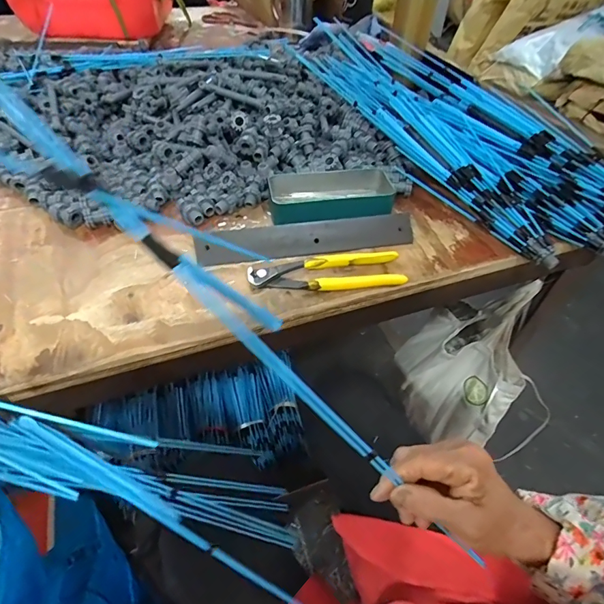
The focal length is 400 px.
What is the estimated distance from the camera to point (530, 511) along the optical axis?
0.306 metres

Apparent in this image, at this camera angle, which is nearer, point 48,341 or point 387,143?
point 48,341

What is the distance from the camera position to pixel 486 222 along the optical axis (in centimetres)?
48.9

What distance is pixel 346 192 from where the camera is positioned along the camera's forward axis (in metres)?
0.554

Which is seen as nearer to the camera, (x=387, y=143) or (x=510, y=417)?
(x=387, y=143)

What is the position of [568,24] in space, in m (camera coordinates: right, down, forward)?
(1.160, -1.205, 1.756)

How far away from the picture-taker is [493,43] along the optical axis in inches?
83.49

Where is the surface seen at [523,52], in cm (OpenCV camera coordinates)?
(111.2, -125.6, 203.0)

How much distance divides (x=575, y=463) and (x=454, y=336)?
2.384ft

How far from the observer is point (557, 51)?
6.076ft

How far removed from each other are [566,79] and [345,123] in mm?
2059

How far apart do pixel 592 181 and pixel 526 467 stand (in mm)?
926

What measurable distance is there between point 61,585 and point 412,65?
0.882m

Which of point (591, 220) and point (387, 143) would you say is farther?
point (387, 143)

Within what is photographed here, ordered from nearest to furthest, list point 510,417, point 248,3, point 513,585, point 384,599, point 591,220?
point 513,585, point 384,599, point 591,220, point 248,3, point 510,417

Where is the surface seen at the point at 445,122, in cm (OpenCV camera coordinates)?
(19.6, -24.5, 55.0)

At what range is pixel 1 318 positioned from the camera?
0.392m

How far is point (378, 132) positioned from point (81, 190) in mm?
417

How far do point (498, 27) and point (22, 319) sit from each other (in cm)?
253.4

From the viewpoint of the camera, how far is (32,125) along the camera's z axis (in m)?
0.585

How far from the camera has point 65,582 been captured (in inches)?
19.55

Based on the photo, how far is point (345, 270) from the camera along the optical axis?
1.486 ft

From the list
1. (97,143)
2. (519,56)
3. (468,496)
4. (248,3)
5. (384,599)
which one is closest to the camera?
(468,496)
